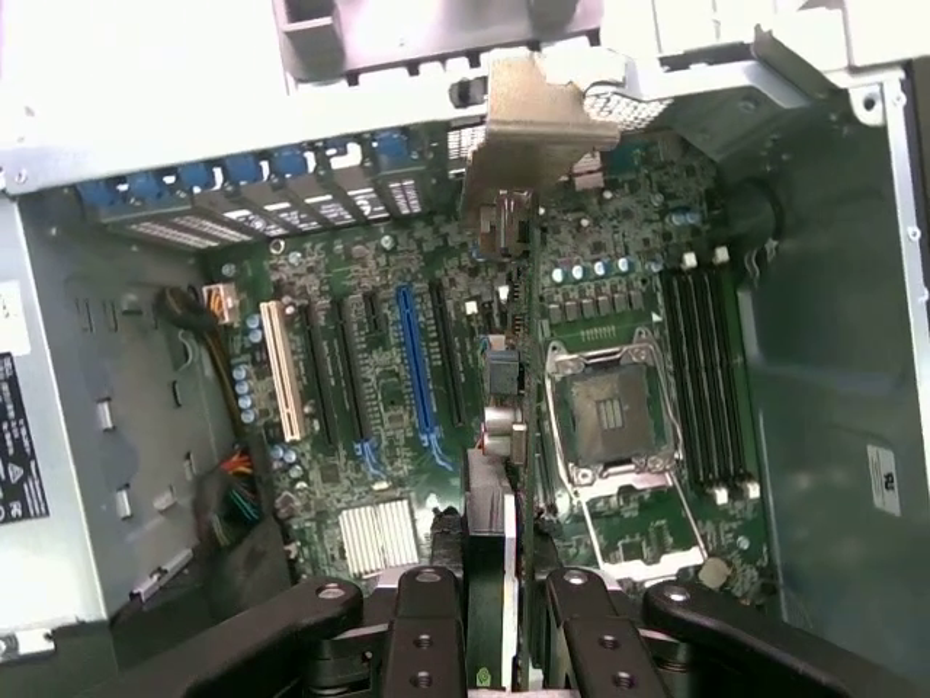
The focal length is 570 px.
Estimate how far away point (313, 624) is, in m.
0.090
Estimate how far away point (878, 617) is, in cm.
26.9
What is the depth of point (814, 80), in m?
0.215
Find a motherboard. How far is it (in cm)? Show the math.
Position in the image: (372, 355)
Endpoints: (273, 477), (741, 355)
Size in the image = √((741 − 273)² + (477 − 355)²) = 484 px
Physical size ≈ 30.8 cm
Depth = focal length × physical size ÷ size in the image = 570 × 30.8 ÷ 484 = 36.3 cm
